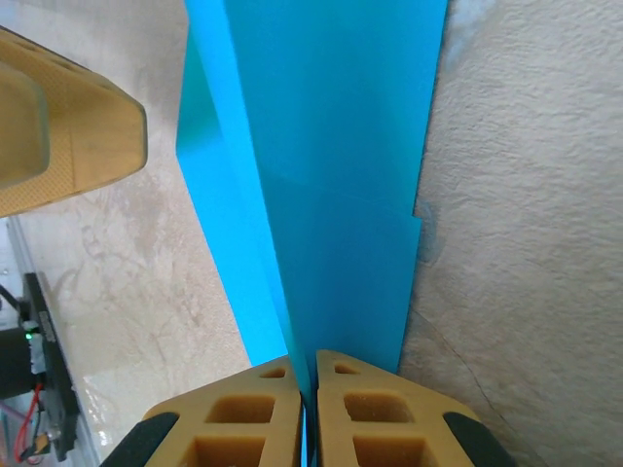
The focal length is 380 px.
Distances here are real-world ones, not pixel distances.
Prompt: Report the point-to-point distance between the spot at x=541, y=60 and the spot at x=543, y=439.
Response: about 6.2 cm

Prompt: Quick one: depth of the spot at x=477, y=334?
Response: about 7.0 cm

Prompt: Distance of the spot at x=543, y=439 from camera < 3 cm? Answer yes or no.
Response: no

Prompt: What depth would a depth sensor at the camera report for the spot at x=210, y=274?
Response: about 14.0 cm

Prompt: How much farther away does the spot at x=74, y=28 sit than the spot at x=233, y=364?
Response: about 12.4 cm

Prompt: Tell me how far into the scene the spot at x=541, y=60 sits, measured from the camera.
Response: about 6.1 cm

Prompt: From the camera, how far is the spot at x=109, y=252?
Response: about 22.5 cm

